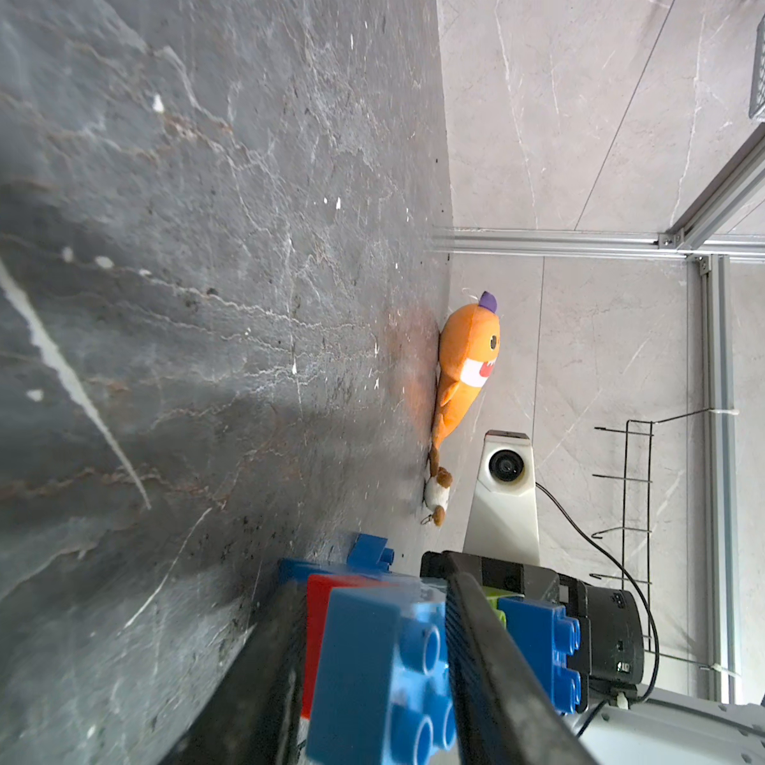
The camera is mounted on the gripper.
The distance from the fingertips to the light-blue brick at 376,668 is 0.016m.
